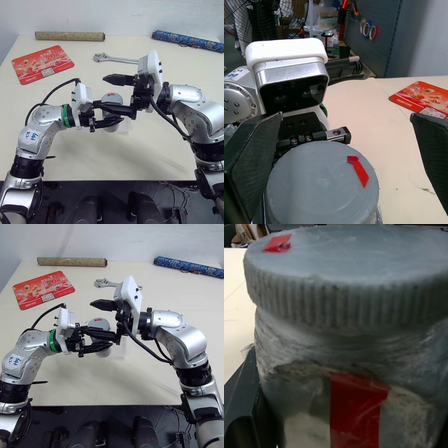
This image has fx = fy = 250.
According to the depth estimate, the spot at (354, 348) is 5.4 centimeters from the camera.
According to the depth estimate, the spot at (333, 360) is 5.5 centimeters from the camera.
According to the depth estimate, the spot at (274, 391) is 6.1 centimeters from the camera.
